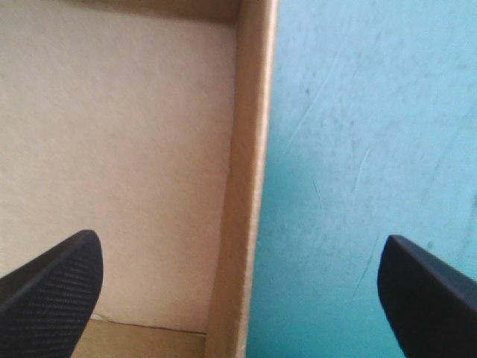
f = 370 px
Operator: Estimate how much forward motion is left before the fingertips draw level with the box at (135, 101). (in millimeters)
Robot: 106mm
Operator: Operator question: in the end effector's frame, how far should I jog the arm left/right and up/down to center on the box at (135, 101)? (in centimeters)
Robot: 6.0cm left; 3.1cm up
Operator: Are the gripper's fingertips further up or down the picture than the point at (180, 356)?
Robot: up
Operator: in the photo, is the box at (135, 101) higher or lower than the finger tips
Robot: higher
